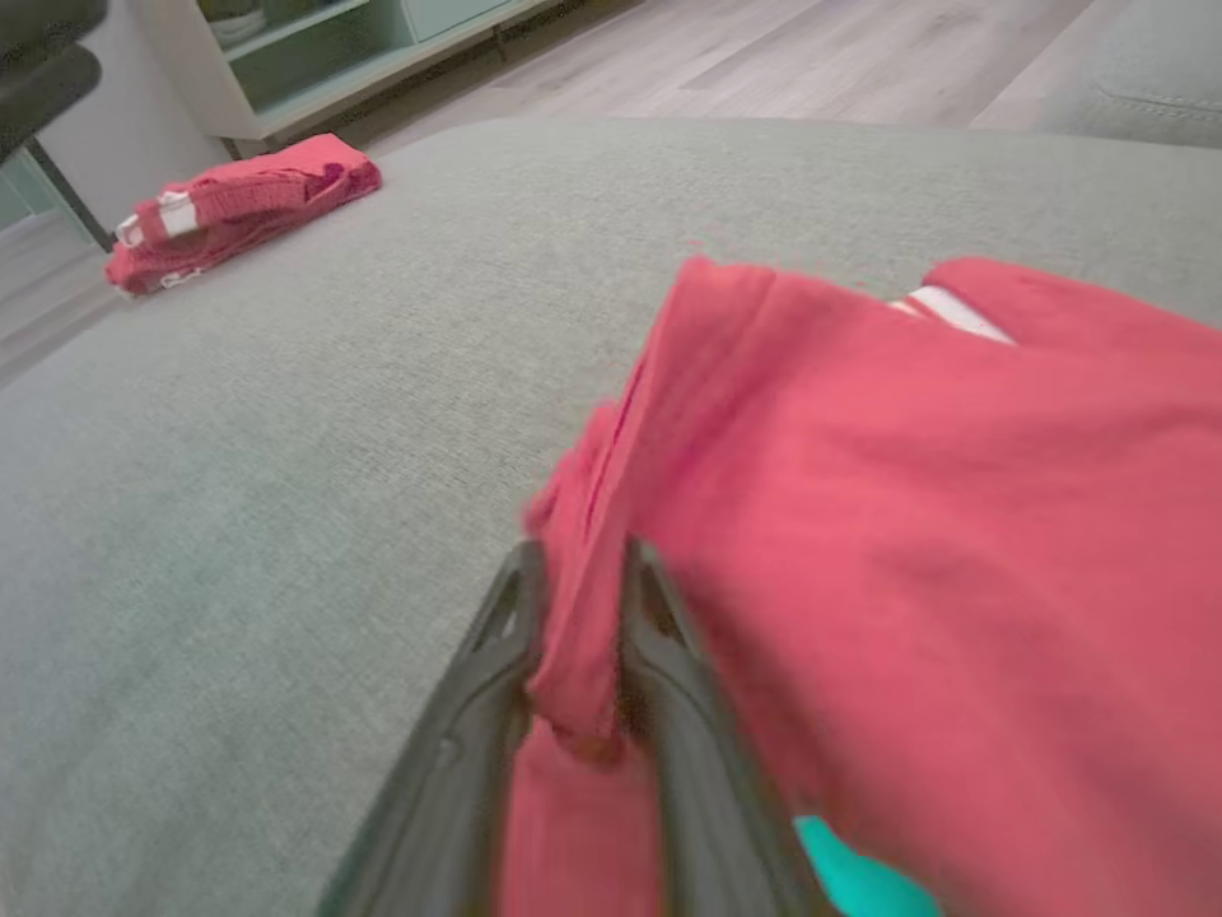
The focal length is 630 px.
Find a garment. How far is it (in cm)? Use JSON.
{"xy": [252, 199], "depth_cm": 36.5}
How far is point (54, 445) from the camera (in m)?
0.30
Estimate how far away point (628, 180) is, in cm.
30.3
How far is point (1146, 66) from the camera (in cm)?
35.8
